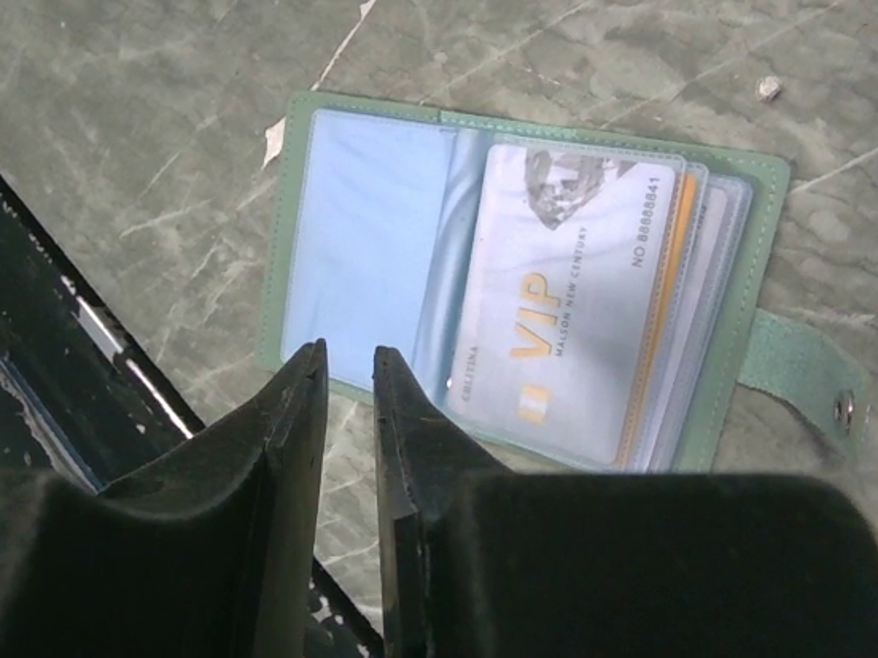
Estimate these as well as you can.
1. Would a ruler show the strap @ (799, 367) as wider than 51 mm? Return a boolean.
False
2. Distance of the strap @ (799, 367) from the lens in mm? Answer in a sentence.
The distance between the lens and the strap @ (799, 367) is 185 mm.
